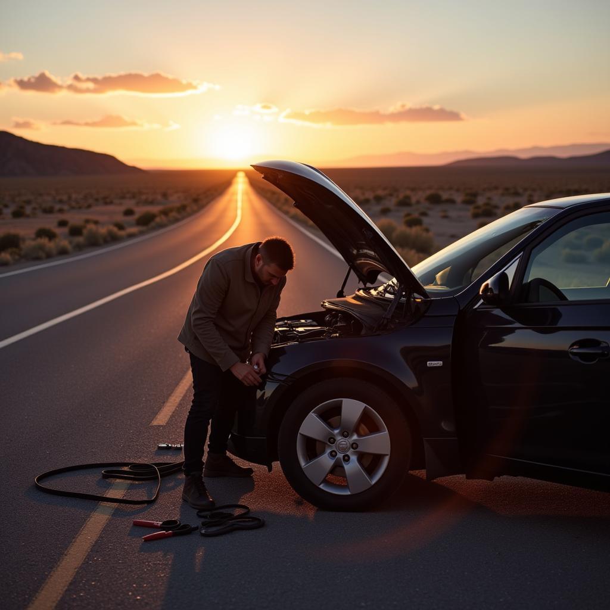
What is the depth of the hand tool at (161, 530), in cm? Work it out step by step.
Edges: (134, 526), (197, 526)
True span parallel to the image plane ≈ 35.9 cm
Apparent span = 197 - 134 = 63 px
Focal length ≈ 810 px
Depth = focal length · true span / apparent span = 810 · 35.9 / 63 = 461.6 cm
